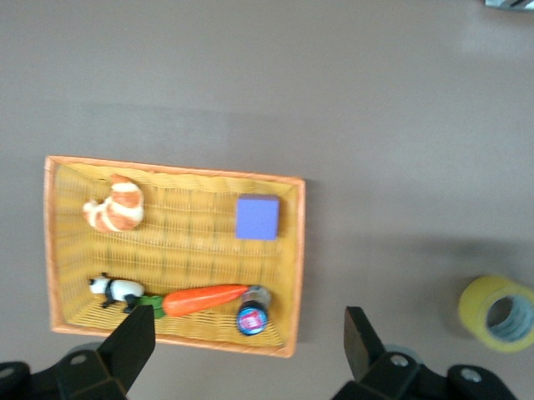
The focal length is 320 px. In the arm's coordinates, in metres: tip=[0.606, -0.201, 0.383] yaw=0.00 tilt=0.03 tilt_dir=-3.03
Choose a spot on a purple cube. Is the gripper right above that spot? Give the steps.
Purple cube: at (256, 224)
Where the gripper would land: (269, 226)
Offset right in the picture ≈ -0.019 m
Offset up in the picture ≈ 0.003 m
Picture right, in the arm's axes = (cos(yaw), sin(yaw)) = (cos(0.00), sin(0.00)) = (1.000, 0.000)
Picture up, in the arm's axes = (-sin(yaw), cos(yaw)) = (0.000, 1.000)
Move = offset right × picture right + offset up × picture up = -0.019 × (1.000, 0.000) + 0.003 × (0.000, 1.000) = (-0.019, 0.003) m
New position = tip + move = (0.606, -0.201) + (-0.019, 0.003) = (0.587, -0.198) m
Distance to move = √((-0.019)² + 0.003²) = 0.019 m
Lined up (within 0.02 m)? 0.019 < 0.02, so yes
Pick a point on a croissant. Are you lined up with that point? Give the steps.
Croissant: at (119, 214)
Where the gripper would land: (269, 226)
Offset right in the picture ≈ -0.233 m
Offset up in the picture ≈ 0.019 m
Picture right, in the arm's axes = (cos(yaw), sin(yaw)) = (cos(0.00), sin(0.00)) = (1.000, 0.000)
Picture up, in the arm's axes = (-sin(yaw), cos(yaw)) = (0.000, 1.000)
Move = offset right × picture right + offset up × picture up = -0.233 × (1.000, 0.000) + 0.019 × (0.000, 1.000) = (-0.233, 0.019) m
New position = tip + move = (0.606, -0.201) + (-0.233, 0.019) = (0.373, -0.182) m
Distance to move = √((-0.233)² + 0.019²) = 0.234 m
Lined up (within 0.02 m)? 0.234 ≥ 0.02, so no
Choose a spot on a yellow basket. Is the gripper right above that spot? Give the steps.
Yellow basket: at (184, 246)
Where the gripper would land: (269, 226)
Offset right in the picture ≈ -0.148 m
Offset up in the picture ≈ -0.043 m
Picture right, in the arm's axes = (cos(yaw), sin(yaw)) = (cos(0.00), sin(0.00)) = (1.000, 0.000)
Picture up, in the arm's axes = (-sin(yaw), cos(yaw)) = (0.000, 1.000)
Move = offset right × picture right + offset up × picture up = -0.148 × (1.000, 0.000) + (-0.043) × (0.000, 1.000) = (-0.148, -0.043) m
New position = tip + move = (0.606, -0.201) + (-0.148, -0.043) = (0.458, -0.244) m
Distance to move = √((-0.148)² + (-0.043)²) = 0.154 m
Lined up (within 0.02 m)? 0.154 ≥ 0.02, so no
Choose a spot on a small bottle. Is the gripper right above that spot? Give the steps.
Small bottle: at (253, 318)
Where the gripper would land: (269, 226)
Offset right in the picture ≈ -0.026 m
Offset up in the picture ≈ -0.133 m
Picture right, in the arm's axes = (cos(yaw), sin(yaw)) = (cos(0.00), sin(0.00)) = (1.000, 0.000)
Picture up, in the arm's axes = (-sin(yaw), cos(yaw)) = (0.000, 1.000)
Move = offset right × picture right + offset up × picture up = -0.026 × (1.000, 0.000) + (-0.133) × (0.000, 1.000) = (-0.026, -0.133) m
New position = tip + move = (0.606, -0.201) + (-0.026, -0.133) = (0.580, -0.334) m
Distance to move = √((-0.026)² + (-0.133)²) = 0.136 m
Lined up (within 0.02 m)? 0.136 ≥ 0.02, so no
